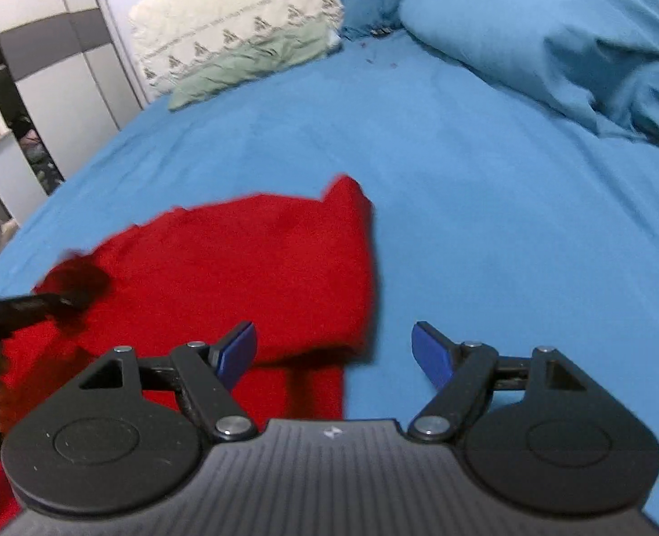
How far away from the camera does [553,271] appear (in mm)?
173

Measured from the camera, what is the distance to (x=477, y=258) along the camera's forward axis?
0.659ft

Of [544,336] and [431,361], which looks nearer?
[431,361]

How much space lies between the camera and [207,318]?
0.643ft

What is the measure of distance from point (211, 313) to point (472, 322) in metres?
0.153

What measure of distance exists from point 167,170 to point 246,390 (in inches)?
19.74

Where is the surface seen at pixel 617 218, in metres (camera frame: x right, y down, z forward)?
(0.212, -0.034, 0.179)

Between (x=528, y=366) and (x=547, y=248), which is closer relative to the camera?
(x=528, y=366)

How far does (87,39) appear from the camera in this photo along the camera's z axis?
1.066 metres

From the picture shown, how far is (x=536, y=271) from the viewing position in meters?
0.178

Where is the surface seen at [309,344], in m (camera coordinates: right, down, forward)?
(-0.010, 0.038, 0.163)

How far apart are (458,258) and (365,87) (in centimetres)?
51.7

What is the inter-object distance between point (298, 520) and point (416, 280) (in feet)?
0.582

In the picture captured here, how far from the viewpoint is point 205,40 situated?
1.142m

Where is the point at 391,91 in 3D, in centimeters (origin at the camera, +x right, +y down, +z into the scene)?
(10.8, -30.4, 52.0)

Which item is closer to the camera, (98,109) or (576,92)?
(576,92)

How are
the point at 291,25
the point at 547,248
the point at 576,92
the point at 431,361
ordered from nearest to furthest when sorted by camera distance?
the point at 431,361
the point at 547,248
the point at 576,92
the point at 291,25

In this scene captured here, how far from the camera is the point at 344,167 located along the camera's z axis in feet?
1.123

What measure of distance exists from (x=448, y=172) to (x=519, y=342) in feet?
0.592

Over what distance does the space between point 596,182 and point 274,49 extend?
1059 millimetres

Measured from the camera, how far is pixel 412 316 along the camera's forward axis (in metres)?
0.185

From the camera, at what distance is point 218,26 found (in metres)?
1.112

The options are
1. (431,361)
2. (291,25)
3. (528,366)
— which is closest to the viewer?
(528,366)
